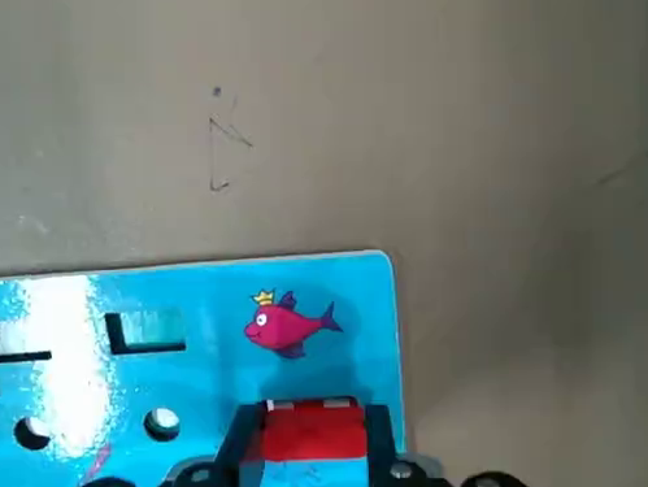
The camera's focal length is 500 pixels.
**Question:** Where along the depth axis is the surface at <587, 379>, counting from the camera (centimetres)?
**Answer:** 16.3 centimetres

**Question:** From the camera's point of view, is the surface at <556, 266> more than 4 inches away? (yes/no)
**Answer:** yes

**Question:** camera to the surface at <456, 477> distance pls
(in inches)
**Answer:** 6.8 inches

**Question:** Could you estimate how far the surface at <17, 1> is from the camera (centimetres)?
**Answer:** 15.2 centimetres

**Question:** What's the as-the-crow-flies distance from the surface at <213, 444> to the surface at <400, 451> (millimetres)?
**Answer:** 64 millimetres

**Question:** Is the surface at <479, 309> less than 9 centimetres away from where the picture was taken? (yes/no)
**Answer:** no

